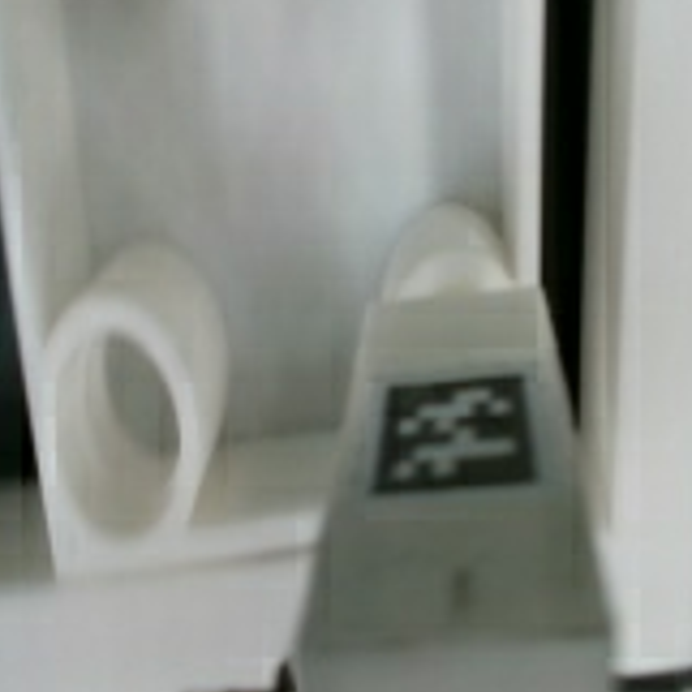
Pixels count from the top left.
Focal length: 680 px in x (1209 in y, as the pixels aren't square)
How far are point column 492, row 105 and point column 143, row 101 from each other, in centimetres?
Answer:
7.7 centimeters
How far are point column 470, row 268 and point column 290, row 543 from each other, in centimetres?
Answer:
5.0 centimeters
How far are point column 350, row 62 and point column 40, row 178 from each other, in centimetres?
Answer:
6.6 centimeters
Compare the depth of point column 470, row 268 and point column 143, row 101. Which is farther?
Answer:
point column 143, row 101
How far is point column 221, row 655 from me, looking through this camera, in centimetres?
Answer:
15.1 centimeters
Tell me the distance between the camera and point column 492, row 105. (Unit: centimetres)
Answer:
15.0 centimeters
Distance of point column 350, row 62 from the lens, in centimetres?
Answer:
15.1 centimeters
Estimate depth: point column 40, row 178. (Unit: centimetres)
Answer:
14.7 centimeters
